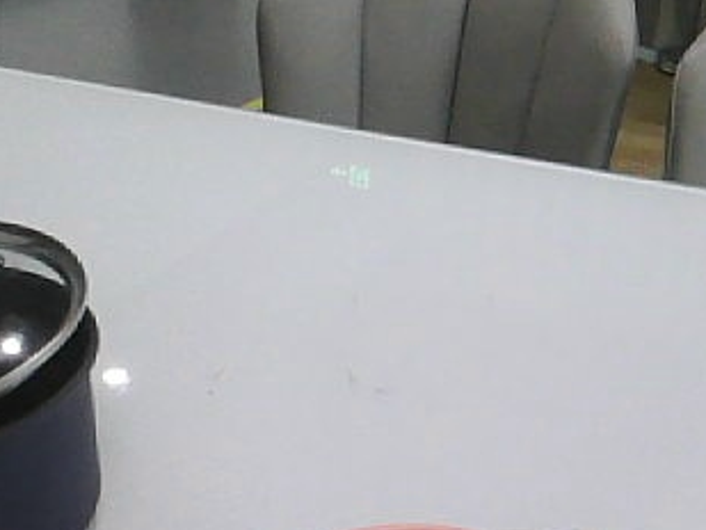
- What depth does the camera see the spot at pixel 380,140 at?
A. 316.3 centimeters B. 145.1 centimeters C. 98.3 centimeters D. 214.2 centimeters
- C
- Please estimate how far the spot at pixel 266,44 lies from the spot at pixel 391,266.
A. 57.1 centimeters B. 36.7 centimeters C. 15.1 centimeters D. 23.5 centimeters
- A
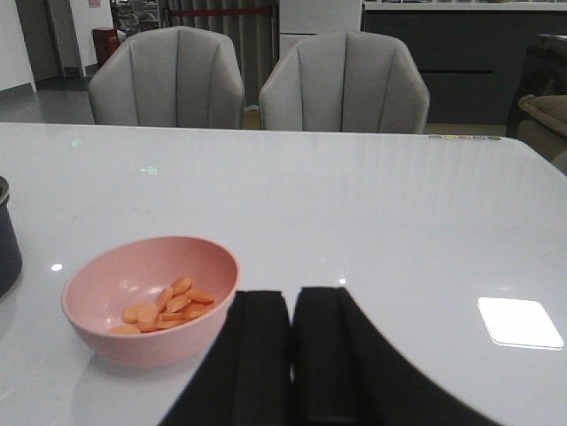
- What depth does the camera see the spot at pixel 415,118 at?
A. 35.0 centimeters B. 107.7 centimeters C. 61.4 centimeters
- B
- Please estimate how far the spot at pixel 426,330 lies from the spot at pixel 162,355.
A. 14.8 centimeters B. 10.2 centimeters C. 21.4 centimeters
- C
